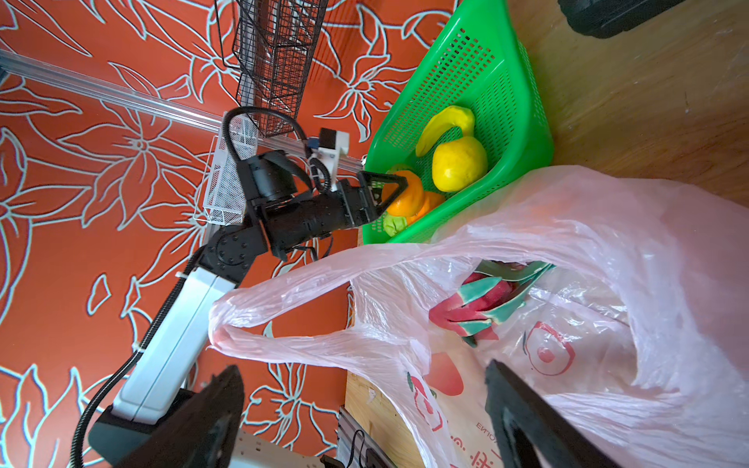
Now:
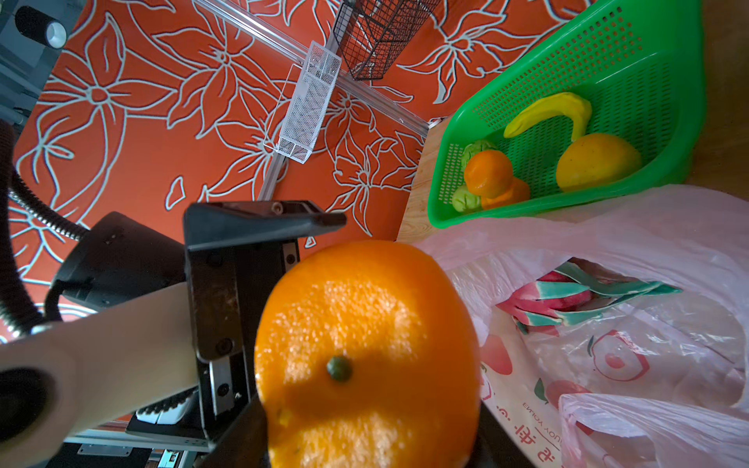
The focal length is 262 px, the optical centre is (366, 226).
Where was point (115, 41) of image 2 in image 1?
[14, 154]
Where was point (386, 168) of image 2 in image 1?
hidden
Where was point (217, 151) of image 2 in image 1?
[143, 237]
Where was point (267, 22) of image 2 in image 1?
[181, 104]
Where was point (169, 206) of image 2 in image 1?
[92, 310]
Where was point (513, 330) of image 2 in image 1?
[460, 343]
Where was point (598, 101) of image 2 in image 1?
[477, 108]
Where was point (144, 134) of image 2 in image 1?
[54, 240]
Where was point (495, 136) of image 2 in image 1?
[411, 157]
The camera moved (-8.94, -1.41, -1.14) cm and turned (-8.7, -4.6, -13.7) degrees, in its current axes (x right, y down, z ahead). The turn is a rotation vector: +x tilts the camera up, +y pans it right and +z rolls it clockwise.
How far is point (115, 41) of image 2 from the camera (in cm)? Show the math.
In image 1: (14, 154)
Lens distortion: small, but non-square pixels can throw off triangulation
Estimated depth ≈ 63.8 cm
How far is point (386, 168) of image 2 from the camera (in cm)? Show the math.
In image 1: hidden, so can't triangulate
Estimated depth ≈ 89.8 cm
